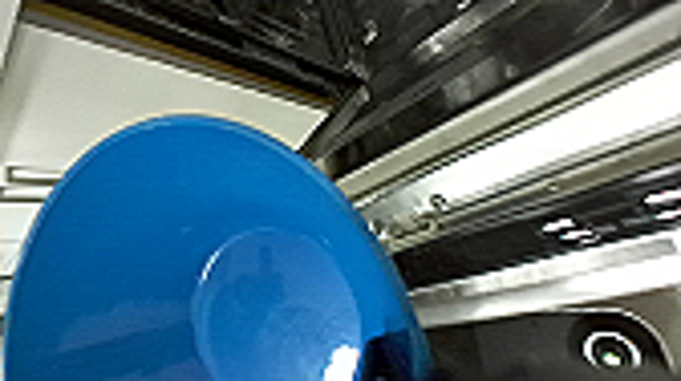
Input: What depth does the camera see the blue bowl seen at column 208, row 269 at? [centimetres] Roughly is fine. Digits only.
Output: 20
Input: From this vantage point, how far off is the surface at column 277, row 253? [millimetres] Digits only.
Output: 185
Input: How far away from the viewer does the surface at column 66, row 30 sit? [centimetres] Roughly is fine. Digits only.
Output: 46
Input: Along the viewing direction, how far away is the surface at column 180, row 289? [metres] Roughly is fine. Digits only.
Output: 0.20
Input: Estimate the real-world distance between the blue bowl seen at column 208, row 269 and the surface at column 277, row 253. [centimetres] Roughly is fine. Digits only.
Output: 5
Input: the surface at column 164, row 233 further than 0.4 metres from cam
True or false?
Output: false
